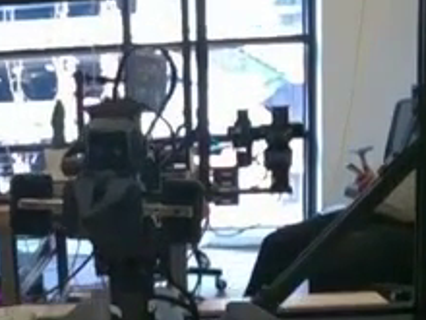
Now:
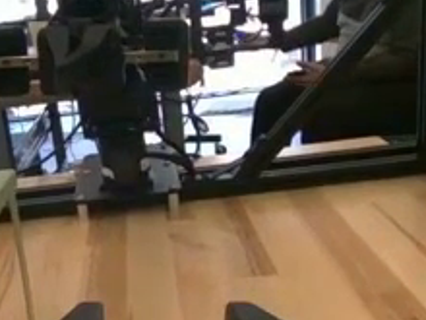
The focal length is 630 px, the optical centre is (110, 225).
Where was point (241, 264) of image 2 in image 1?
out of view
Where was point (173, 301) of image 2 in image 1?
out of view
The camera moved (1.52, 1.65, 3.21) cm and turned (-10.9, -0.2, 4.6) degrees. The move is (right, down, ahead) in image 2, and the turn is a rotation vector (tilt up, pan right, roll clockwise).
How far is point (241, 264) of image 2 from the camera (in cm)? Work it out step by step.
Same point in image 1: out of view, so can't triangulate
Estimated depth ≈ 56.8 cm
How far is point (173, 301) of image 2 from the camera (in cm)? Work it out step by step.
Same point in image 1: out of view, so can't triangulate
Estimated depth ≈ 52.1 cm
